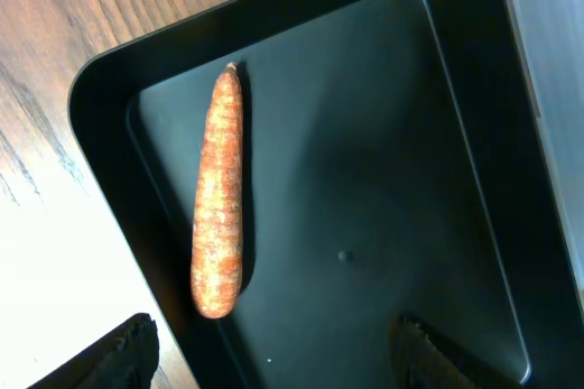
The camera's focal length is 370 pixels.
Input: Measured only along the gripper's pointing direction, how far away from the fingertips is the carrot-like stick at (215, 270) (meters)?
Output: 0.078 m from the fingertips.
Input: In a straight line, how far is the black tray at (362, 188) from the fingertips (meters)?
Output: 0.126 m away.
Input: Must the jaws be moved left so they line up with the carrot-like stick?
Output: yes
